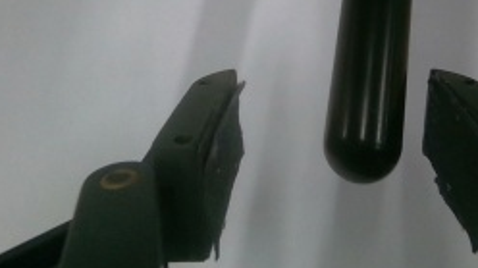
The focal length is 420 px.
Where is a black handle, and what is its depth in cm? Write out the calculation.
Position in the image: (372, 26)
Edges: (342, 10), (409, 15)
Apparent size = √((409 − 342)² + (15 − 10)²) = 67 px
Real size ≈ 1.6 cm
Depth = focal length × real size / apparent size = 420 × 1.6 / 67 = 10.0 cm
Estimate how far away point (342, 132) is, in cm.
9.2
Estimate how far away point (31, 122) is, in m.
0.153
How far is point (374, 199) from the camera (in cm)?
16.1
